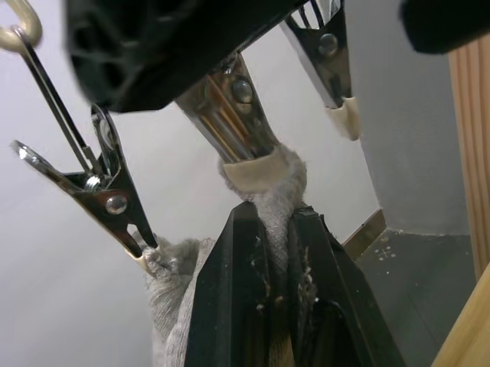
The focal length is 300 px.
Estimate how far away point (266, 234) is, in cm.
7.8
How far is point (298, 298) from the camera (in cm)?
6.5
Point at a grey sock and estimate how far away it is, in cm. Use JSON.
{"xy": [287, 184], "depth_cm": 9.1}
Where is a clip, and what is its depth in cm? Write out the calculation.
Location: (230, 107)
Edge pixels: (207, 139), (258, 98)
Span in the image = √((258 - 207)² + (139 - 98)²) = 65 px
Real span ≈ 2.0 cm
Distance = focal length × real span / span in the image = 300 × 2.0 / 65 = 9.2 cm
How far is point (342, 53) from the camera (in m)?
0.138
